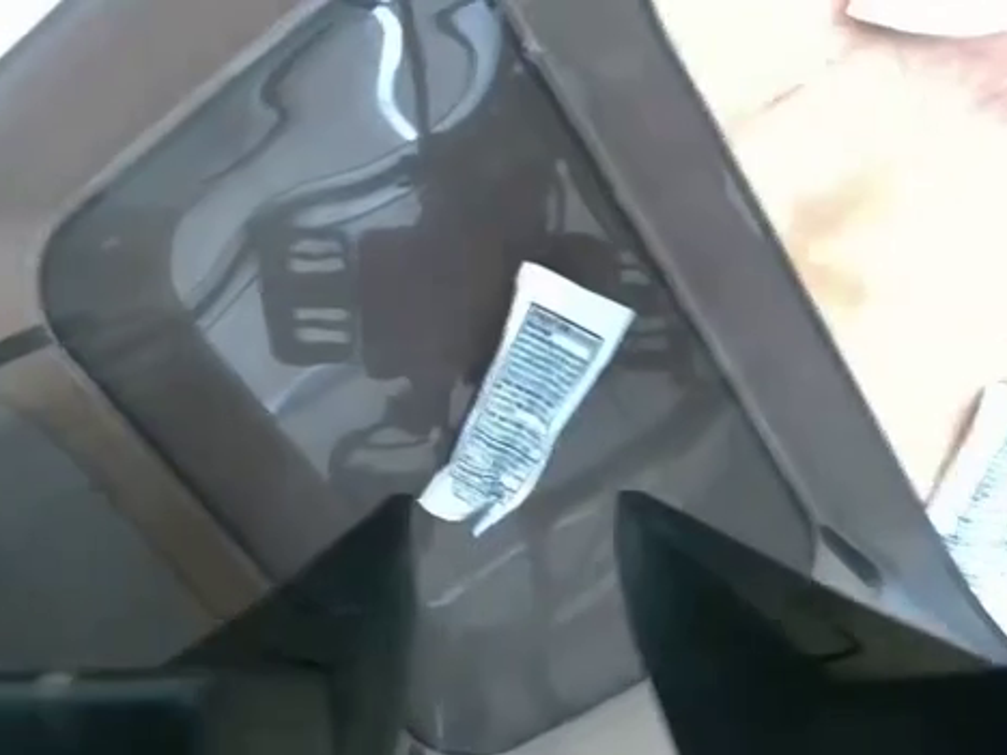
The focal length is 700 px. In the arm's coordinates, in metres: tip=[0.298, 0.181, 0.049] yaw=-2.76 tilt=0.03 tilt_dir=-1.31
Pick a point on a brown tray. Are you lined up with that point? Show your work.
Brown tray: at (186, 282)
Going straight down, the gripper lands at: (494, 420)
Error right in the picture ≈ -0.066 m
Error up in the picture ≈ 0.028 m
Picture right, in the arm's axes = (cos(yaw), sin(yaw)) = (cos(-2.76), sin(-2.76)) = (-0.928, -0.372)
Picture up, in the arm's axes = (-sin(yaw), cos(yaw)) = (0.372, -0.928)
Move = error right × picture right + error up × picture up = -0.066 × (-0.928, -0.372) + 0.028 × (0.372, -0.928) = (0.072, -0.001) m
New position = tip + move = (0.298, 0.181) + (0.072, -0.001) = (0.370, 0.180) m
Length of the move = √(0.072² + (-0.001)²) = 0.072 m
Lined up (within 0.02 m)? 0.072 ≥ 0.02, so no
